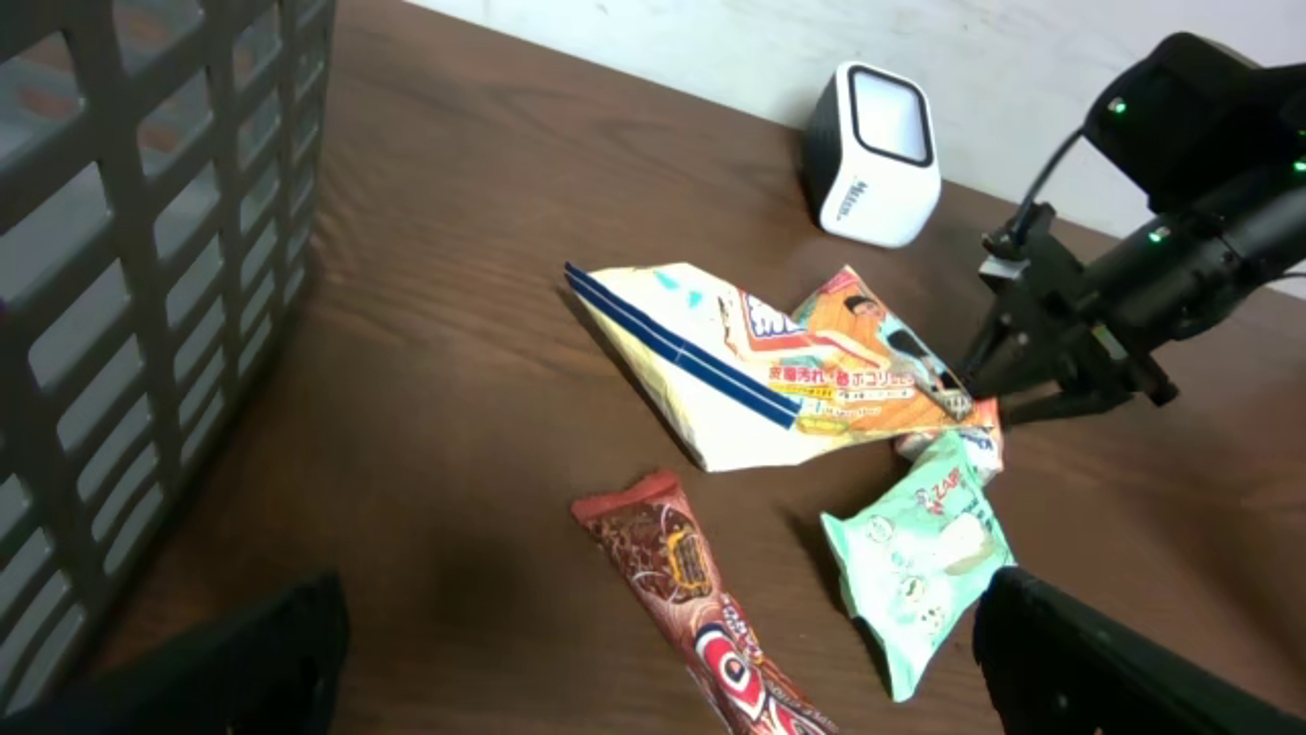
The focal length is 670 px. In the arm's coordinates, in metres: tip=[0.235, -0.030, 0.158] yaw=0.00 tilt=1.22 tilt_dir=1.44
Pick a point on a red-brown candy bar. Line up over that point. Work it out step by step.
Red-brown candy bar: at (641, 521)
Spot straight below the gripper: below the image
Error right in the image ≈ 0.045 m
Error up in the image ≈ 0.099 m
Image right, in the arm's axes = (cos(yaw), sin(yaw)) = (cos(0.00), sin(0.00)) = (1.000, 0.000)
Image up, in the arm's axes = (-sin(yaw), cos(yaw)) = (0.000, 1.000)
Move = error right × image right + error up × image up = 0.045 × (1.000, 0.000) + 0.099 × (0.000, 1.000) = (0.045, 0.099) m
New position = tip + move = (0.235, -0.030) + (0.045, 0.099) = (0.280, 0.069) m
Length of the move = √(0.045² + 0.099²) = 0.109 m
Lined up to begin with (within 0.02 m)? 0.109 ≥ 0.02, so no
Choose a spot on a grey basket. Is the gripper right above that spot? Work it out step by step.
Grey basket: at (160, 90)
Spot straight below the gripper: below the image
Error right in the image ≈ -0.098 m
Error up in the image ≈ 0.077 m
Image right, in the arm's axes = (cos(yaw), sin(yaw)) = (cos(0.00), sin(0.00)) = (1.000, 0.000)
Image up, in the arm's axes = (-sin(yaw), cos(yaw)) = (0.000, 1.000)
Move = error right × image right + error up × image up = -0.098 × (1.000, 0.000) + 0.077 × (0.000, 1.000) = (-0.098, 0.077) m
New position = tip + move = (0.235, -0.030) + (-0.098, 0.077) = (0.137, 0.047) m
Length of the move = √((-0.098)² + 0.077²) = 0.125 m
Lined up (within 0.02 m)? 0.125 ≥ 0.02, so no
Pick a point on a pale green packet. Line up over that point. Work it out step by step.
Pale green packet: at (923, 550)
Spot straight below the gripper: below the image
Error right in the image ≈ 0.174 m
Error up in the image ≈ 0.103 m
Image right, in the arm's axes = (cos(yaw), sin(yaw)) = (cos(0.00), sin(0.00)) = (1.000, 0.000)
Image up, in the arm's axes = (-sin(yaw), cos(yaw)) = (0.000, 1.000)
Move = error right × image right + error up × image up = 0.174 × (1.000, 0.000) + 0.103 × (0.000, 1.000) = (0.174, 0.103) m
New position = tip + move = (0.235, -0.030) + (0.174, 0.103) = (0.409, 0.073) m
Length of the move = √(0.174² + 0.103²) = 0.202 m
Lined up to begin with (within 0.02 m)? 0.202 ≥ 0.02, so no
